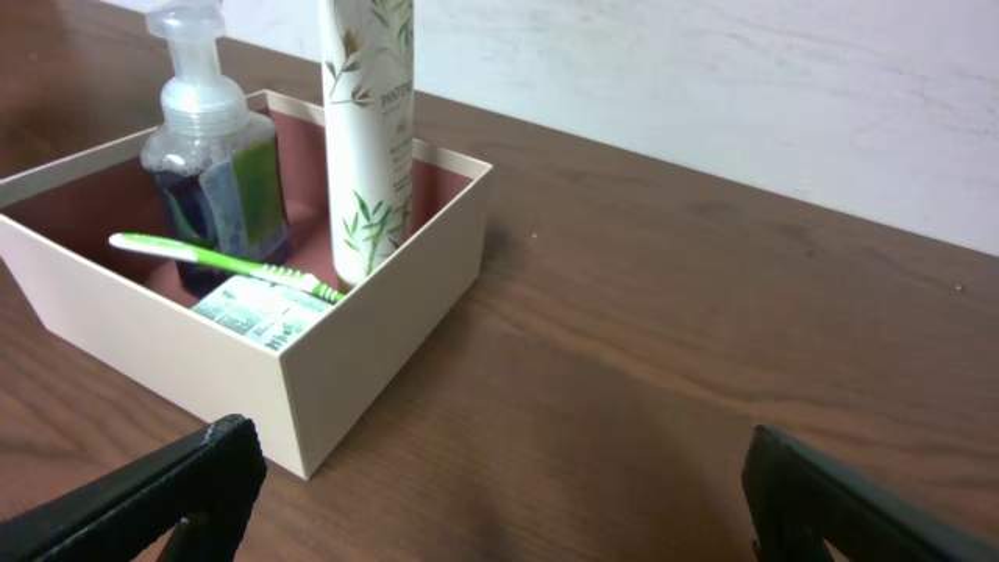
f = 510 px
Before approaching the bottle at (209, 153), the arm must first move 15.9 centimetres left and 1.9 centimetres up.
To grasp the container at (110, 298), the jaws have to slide left.
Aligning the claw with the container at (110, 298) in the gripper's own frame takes 17.3 centimetres left and 3.0 centimetres down.
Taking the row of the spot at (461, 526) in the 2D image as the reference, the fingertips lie above it.
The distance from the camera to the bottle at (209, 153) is 27.8 centimetres.
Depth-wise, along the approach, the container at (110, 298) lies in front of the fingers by 12.7 centimetres.
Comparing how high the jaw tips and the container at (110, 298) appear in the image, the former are lower.
